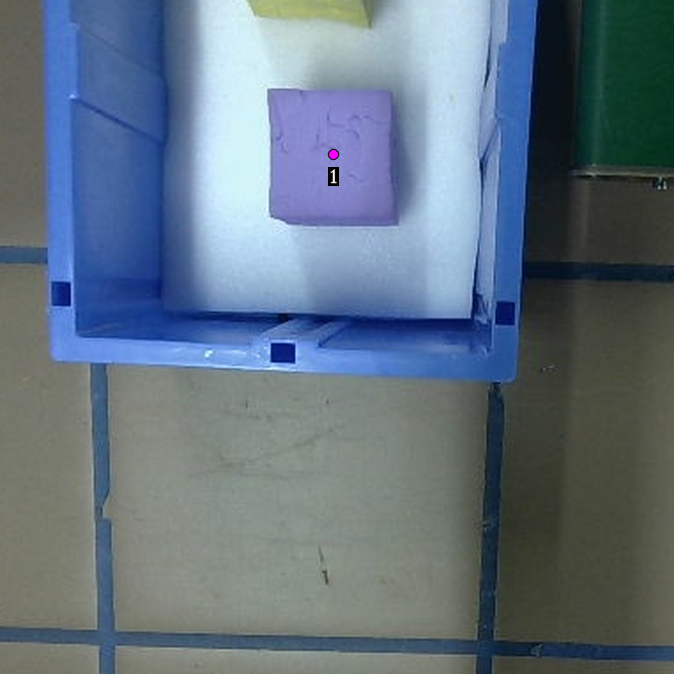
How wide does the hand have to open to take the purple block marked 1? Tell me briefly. Around 5.8 centimetres across.
